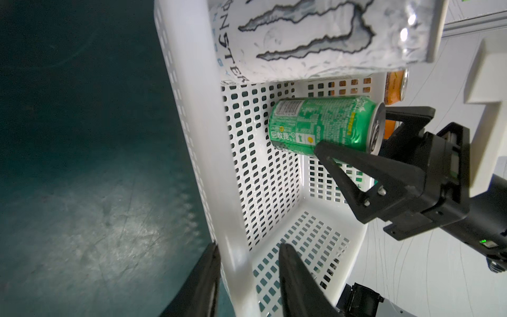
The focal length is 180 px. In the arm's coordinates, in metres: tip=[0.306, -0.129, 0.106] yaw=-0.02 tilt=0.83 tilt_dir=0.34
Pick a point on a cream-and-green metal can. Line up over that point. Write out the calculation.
Cream-and-green metal can: pixel (346, 121)
Where the gripper would land: (176, 197)
Offset right in the image ≈ 0.107 m
Offset up in the image ≈ 0.062 m
Image right, in the arm's axes = (cos(yaw), sin(yaw)) = (cos(-0.02), sin(-0.02)) = (1.000, -0.020)
Image up, in the arm's axes = (-sin(yaw), cos(yaw)) = (0.020, 1.000)
Move = offset right * image right + offset up * image up = 0.107 * (1.000, -0.020) + 0.062 * (0.020, 1.000) = (0.108, 0.060) m
New position = tip + move = (0.306, -0.129) + (0.108, 0.060) = (0.414, -0.069) m
Length of the move = sqrt(0.108^2 + 0.060^2) = 0.124 m
Lined up before the move (within 0.02 m)? 0.124 >= 0.02, so no
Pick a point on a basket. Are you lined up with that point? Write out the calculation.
Basket: pixel (272, 197)
Where the gripper would land: (176, 197)
Offset right in the image ≈ 0.133 m
Offset up in the image ≈ -0.042 m
Image right, in the arm's axes = (cos(yaw), sin(yaw)) = (cos(-0.02), sin(-0.02)) = (1.000, -0.020)
Image up, in the arm's axes = (-sin(yaw), cos(yaw)) = (0.020, 1.000)
Move = offset right * image right + offset up * image up = 0.133 * (1.000, -0.020) + (-0.042) * (0.020, 1.000) = (0.132, -0.045) m
New position = tip + move = (0.306, -0.129) + (0.132, -0.045) = (0.438, -0.174) m
Length of the move = sqrt(0.132^2 + (-0.045)^2) = 0.139 m
Lined up (within 0.02 m)? 0.139 >= 0.02, so no
